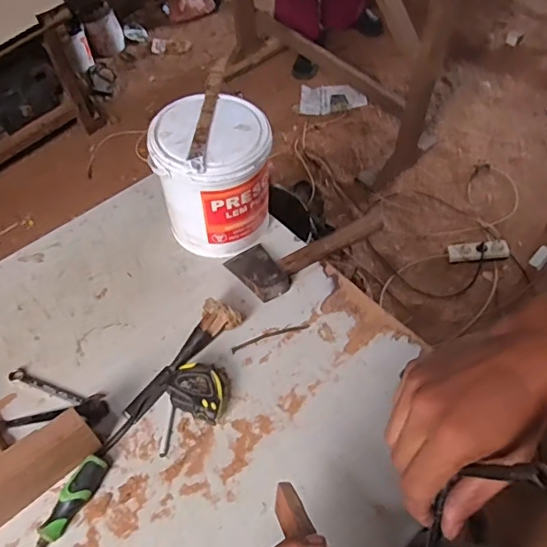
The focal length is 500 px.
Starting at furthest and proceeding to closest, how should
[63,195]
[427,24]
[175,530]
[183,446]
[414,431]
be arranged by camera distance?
[63,195], [427,24], [183,446], [175,530], [414,431]

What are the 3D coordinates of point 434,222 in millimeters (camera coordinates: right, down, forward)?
(574, -182, 1796)

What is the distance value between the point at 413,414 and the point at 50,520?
491mm

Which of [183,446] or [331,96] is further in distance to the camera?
[331,96]

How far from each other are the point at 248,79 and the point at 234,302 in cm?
182.5

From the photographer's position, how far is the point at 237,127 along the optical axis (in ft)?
2.471

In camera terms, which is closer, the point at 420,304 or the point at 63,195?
the point at 420,304

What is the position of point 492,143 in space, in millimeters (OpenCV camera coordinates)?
(866, -512, 1985)

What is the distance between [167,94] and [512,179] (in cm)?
148.1

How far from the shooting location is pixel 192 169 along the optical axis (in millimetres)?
687

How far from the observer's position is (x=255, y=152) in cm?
72.7

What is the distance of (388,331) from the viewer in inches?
31.02

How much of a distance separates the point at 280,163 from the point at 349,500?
60.40 inches

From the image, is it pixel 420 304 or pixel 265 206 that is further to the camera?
pixel 420 304

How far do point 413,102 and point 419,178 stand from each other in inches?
12.51

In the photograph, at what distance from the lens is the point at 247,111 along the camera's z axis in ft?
2.542

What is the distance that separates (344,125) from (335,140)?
7.0cm

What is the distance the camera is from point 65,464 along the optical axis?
0.622 meters

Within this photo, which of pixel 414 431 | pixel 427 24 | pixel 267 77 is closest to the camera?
pixel 414 431

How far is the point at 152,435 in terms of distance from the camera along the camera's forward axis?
2.242 ft

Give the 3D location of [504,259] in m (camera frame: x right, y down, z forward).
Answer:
(0.778, -0.046, 1.688)

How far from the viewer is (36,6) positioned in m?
1.640

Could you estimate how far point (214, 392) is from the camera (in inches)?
26.87
